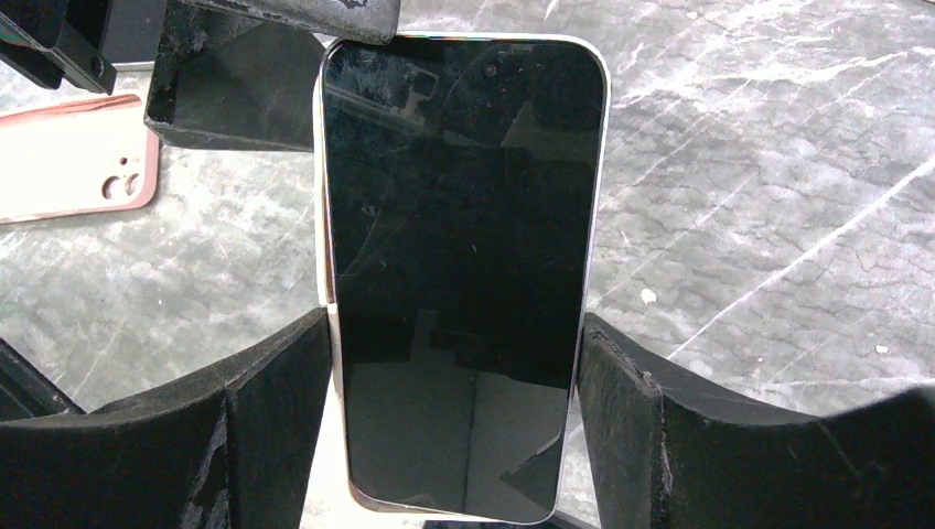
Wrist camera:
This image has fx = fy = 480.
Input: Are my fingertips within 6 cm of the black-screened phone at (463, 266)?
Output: yes
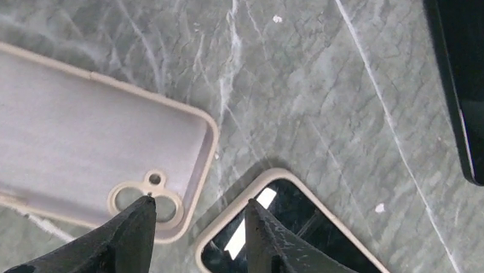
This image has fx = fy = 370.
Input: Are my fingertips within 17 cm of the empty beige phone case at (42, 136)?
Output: yes
